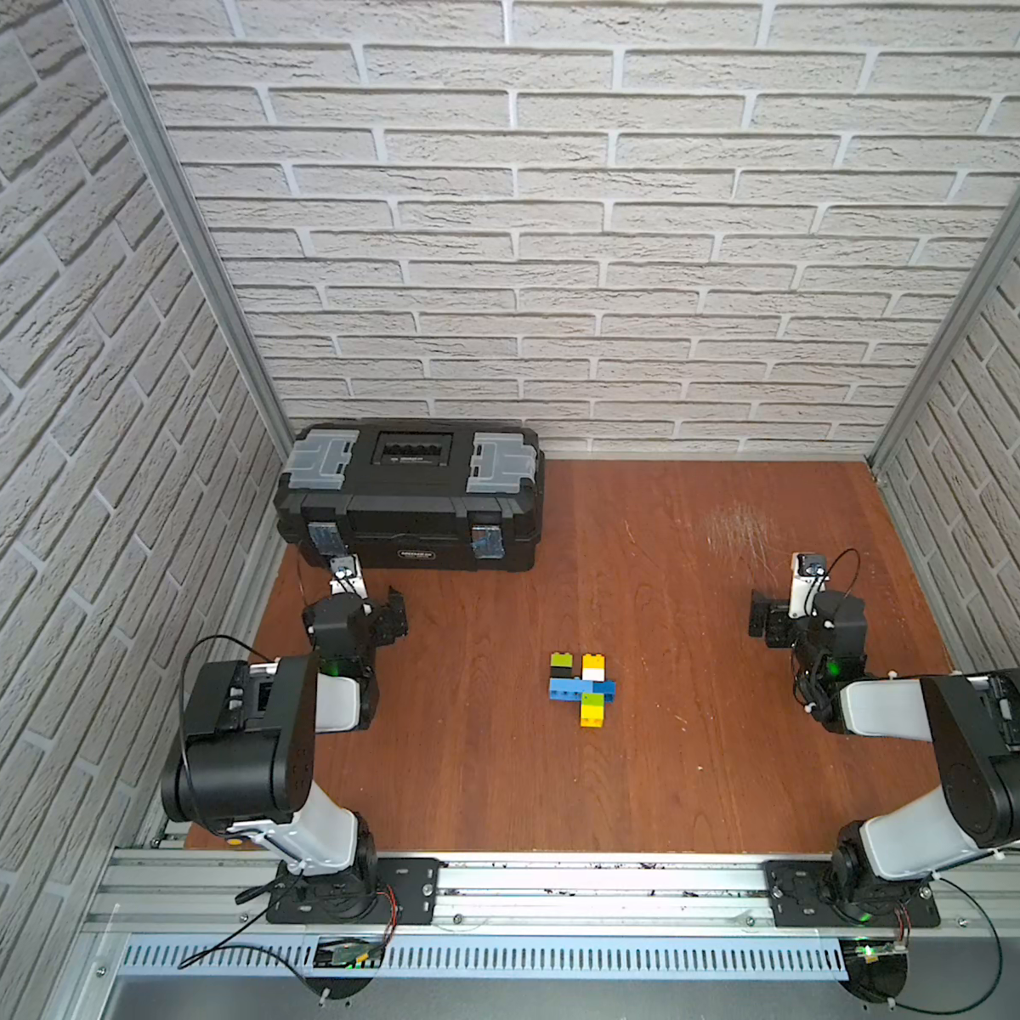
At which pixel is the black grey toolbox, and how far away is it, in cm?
(352, 495), 92.1 cm
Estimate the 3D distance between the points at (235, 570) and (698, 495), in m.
0.847
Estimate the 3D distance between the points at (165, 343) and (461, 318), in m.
0.437
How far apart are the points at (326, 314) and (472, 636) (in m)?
0.585
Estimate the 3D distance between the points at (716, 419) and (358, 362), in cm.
68.4
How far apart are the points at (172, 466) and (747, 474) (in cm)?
97.9
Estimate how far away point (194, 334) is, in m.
0.935
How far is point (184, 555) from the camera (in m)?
0.917
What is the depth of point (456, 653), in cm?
96.9
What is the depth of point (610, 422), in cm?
121.6
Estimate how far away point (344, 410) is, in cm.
119.1
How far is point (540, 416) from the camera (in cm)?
119.9
